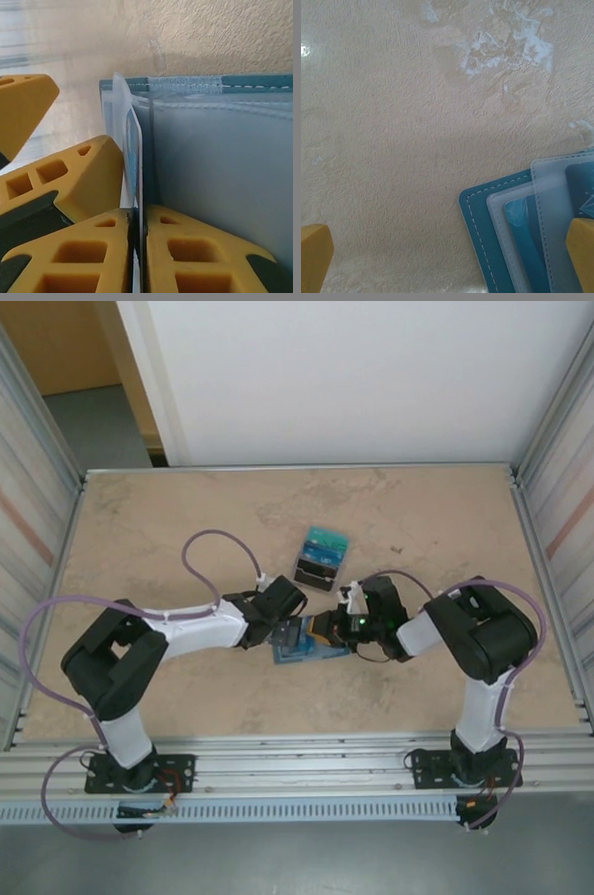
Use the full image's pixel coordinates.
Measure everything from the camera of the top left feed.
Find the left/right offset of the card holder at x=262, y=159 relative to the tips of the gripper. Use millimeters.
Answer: right 26mm
